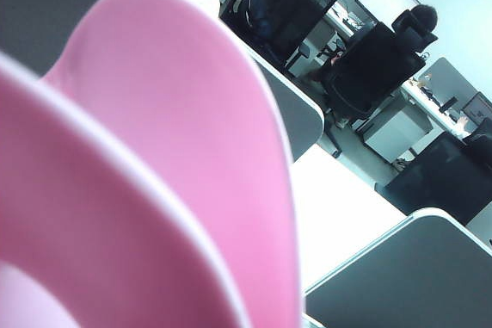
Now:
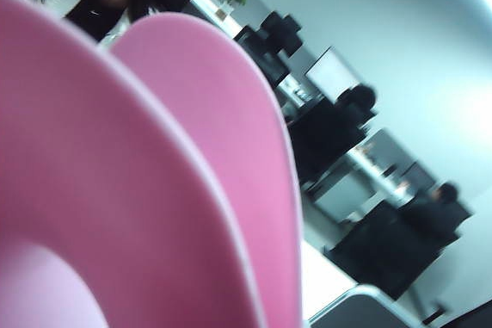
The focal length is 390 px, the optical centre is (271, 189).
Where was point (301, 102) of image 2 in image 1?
[351, 32]
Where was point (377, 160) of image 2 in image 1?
[434, 94]
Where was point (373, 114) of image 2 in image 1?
[434, 37]
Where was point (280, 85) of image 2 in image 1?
[329, 13]
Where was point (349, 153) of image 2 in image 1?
[404, 87]
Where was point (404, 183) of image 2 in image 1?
[464, 118]
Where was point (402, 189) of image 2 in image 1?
[461, 124]
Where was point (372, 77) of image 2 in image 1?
[431, 0]
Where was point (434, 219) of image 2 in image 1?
out of view
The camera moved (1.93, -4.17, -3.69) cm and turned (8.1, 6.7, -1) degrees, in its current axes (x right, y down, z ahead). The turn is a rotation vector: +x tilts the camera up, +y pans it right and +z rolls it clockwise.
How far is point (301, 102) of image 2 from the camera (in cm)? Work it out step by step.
In image 1: (351, 32)
Lens distortion: small
Corrected for the turn = (351, 32) rotated by (-8.1, -6.7, 1) degrees = (304, 96)
Disparity in y = 96 - 102 = -6 px, too small to triangulate
Depth by eye ≈ 371.9 cm
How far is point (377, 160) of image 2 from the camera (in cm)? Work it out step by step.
In image 1: (434, 94)
Lens distortion: small
Corrected for the turn = (434, 94) rotated by (-8.1, -6.7, 1) degrees = (381, 156)
Disparity in x = 381 - 377 = 4 px, too small to triangulate
Depth by eye ≈ 437.8 cm
